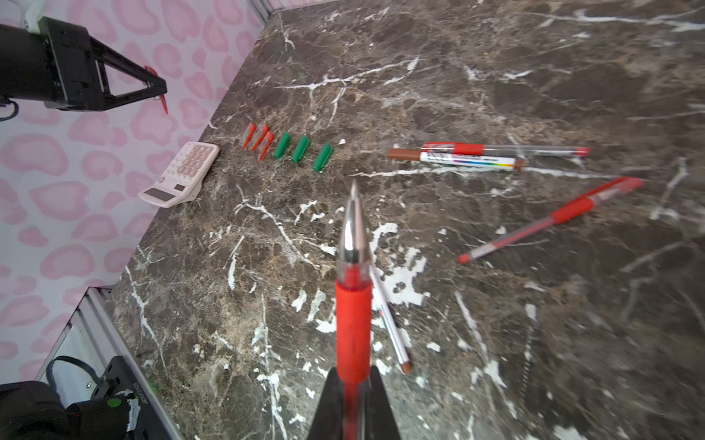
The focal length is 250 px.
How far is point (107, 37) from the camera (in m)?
0.453
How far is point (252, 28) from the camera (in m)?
0.642
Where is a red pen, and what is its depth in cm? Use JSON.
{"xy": [620, 185], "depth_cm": 20.2}
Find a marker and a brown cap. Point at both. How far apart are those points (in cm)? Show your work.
Marker: at (508, 164), depth ≈ 24.4 cm
Brown cap: at (397, 153), depth ≈ 30.1 cm
Gap across the image ≈ 10.1 cm
Depth gap = 30.1 - 24.4 = 5.7 cm
Distance = √(gap across the image² + depth gap²) = √(10.1² + 5.7²) = 11.6 cm
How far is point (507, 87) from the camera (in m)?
0.281
